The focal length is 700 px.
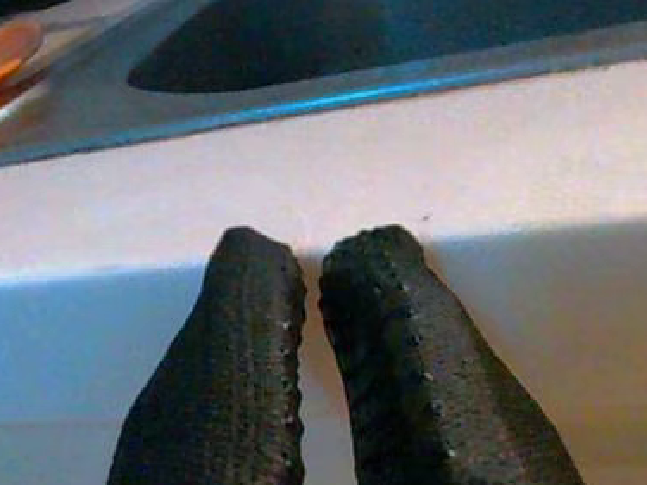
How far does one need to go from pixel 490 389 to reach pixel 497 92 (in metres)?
0.101

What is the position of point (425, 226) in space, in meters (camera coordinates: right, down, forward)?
(0.016, -0.003, 0.117)

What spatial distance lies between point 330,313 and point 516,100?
0.075 metres

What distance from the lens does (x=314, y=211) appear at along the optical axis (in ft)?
0.425

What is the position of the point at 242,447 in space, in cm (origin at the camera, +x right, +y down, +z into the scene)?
(-0.7, 1.8, 6.3)

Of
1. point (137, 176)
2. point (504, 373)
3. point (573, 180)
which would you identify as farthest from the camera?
point (137, 176)

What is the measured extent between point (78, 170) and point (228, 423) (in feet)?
0.430

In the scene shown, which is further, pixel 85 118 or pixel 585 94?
pixel 85 118

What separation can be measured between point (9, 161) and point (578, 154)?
0.502 ft

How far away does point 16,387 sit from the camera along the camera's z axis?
0.471 feet

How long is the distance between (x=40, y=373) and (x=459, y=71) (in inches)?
4.51

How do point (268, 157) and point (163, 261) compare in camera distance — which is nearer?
point (163, 261)

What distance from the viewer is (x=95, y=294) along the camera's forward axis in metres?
0.130

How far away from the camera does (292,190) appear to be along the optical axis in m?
0.140

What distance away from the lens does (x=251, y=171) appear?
0.152m

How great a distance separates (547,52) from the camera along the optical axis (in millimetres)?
164

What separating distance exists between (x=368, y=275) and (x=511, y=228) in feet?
0.105

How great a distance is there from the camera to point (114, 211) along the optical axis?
0.496ft

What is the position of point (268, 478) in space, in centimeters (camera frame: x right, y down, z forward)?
(-0.5, 2.0, 6.2)

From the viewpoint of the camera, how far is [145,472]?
0.064 metres

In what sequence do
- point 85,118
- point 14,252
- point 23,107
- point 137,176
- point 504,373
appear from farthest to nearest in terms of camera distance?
point 23,107, point 85,118, point 137,176, point 14,252, point 504,373

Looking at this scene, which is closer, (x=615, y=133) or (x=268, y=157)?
(x=615, y=133)

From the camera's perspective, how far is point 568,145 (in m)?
0.130
